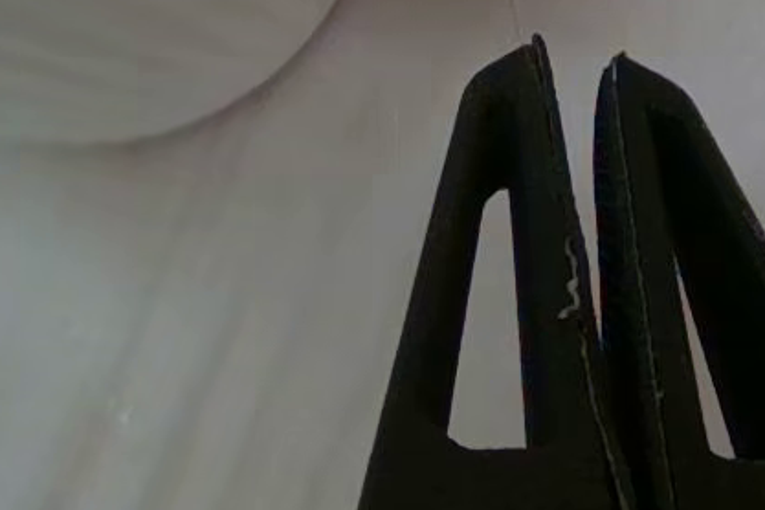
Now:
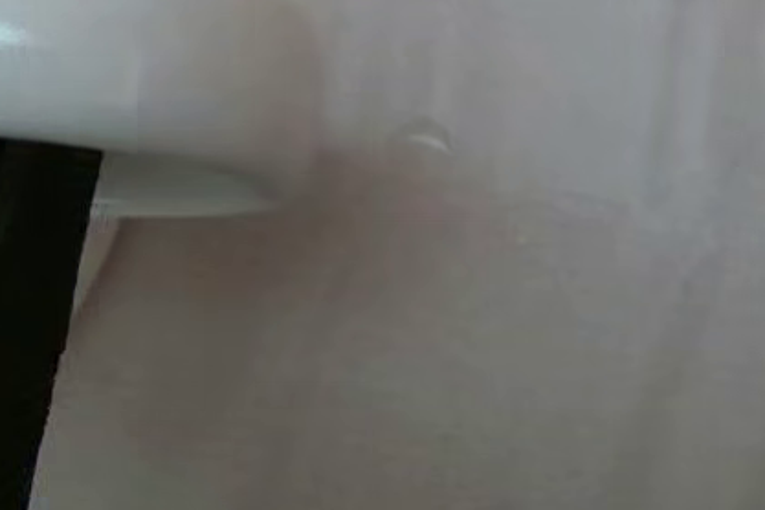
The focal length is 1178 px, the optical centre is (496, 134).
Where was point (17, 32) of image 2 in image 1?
out of view
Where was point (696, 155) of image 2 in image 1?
out of view
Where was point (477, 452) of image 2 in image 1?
hidden
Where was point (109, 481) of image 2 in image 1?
[332, 171]
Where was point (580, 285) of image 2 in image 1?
[735, 41]
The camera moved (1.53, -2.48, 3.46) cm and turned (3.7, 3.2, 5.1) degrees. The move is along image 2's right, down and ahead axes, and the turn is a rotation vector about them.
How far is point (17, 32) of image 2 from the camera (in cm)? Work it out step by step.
Same point in image 1: out of view, so can't triangulate
Depth by eye ≈ 8.9 cm
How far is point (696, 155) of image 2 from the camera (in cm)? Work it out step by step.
Same point in image 1: out of view, so can't triangulate
Depth by eye ≈ 15.2 cm
